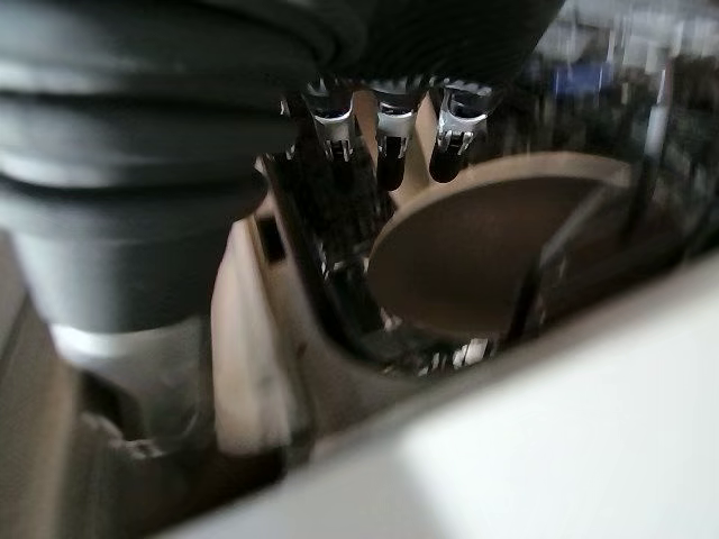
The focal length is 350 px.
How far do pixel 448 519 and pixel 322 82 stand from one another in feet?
0.525

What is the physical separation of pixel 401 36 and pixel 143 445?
0.113 m

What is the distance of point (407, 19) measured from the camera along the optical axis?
2.52 inches

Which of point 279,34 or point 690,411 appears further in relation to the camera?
point 690,411

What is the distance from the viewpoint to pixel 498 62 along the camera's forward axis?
77mm

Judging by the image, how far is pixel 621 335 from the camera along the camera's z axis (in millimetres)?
143

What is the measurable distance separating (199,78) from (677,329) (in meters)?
0.186

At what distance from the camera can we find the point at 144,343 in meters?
0.076

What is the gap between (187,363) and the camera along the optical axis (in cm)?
8.4

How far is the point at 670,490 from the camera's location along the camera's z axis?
0.391 ft

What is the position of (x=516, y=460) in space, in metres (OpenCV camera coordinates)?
(0.067, 0.067, 0.137)

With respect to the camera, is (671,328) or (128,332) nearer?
(128,332)

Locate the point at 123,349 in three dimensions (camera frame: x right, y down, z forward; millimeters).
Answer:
(-47, 13, 76)

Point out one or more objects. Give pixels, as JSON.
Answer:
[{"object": "beige plate", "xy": [507, 240]}]

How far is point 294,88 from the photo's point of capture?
62mm

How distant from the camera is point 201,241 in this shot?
0.221 feet

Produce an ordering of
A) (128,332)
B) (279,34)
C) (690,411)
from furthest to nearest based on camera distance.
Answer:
(690,411) → (128,332) → (279,34)
